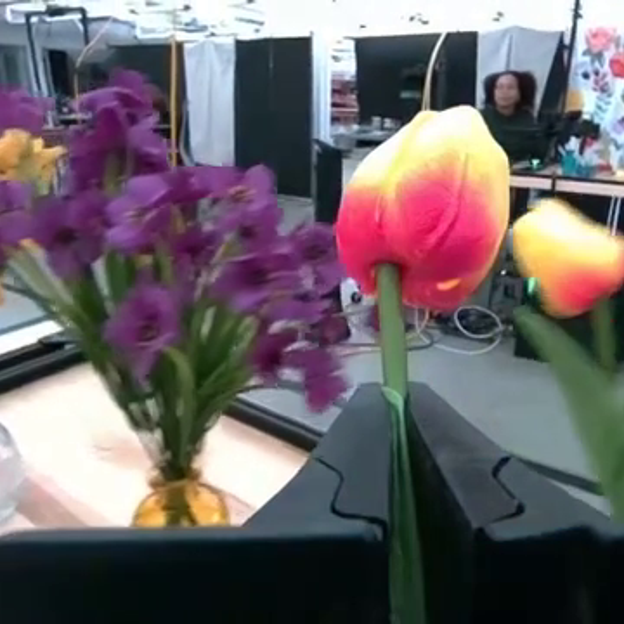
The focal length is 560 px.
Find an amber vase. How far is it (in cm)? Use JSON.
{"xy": [184, 503], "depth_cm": 35.4}
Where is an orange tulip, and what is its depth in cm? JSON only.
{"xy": [423, 217], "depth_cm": 10.5}
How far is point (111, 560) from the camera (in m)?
0.03
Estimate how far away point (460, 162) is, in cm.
10.6
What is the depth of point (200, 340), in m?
0.29
